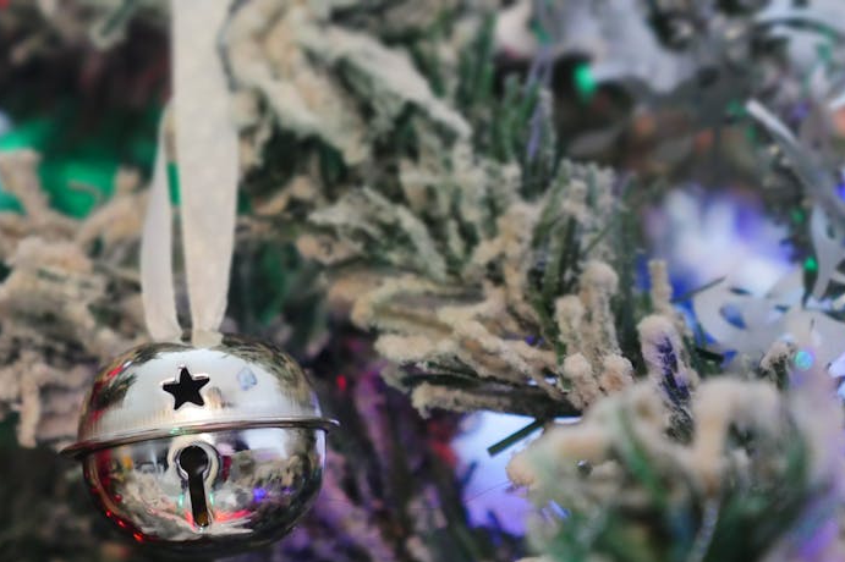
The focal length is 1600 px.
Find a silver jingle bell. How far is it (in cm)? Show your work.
Location: (203, 442)
Edge pixels: (66, 448), (322, 448)
Size in the image = 322 - 66 = 256 px
Actual size ~ 4.8 cm
Distance = focal length * actual size / size in the image = 1600 * 4.8 / 256 = 30.0 cm
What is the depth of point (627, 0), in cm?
38.9
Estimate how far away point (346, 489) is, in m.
0.350
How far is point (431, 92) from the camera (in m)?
0.353
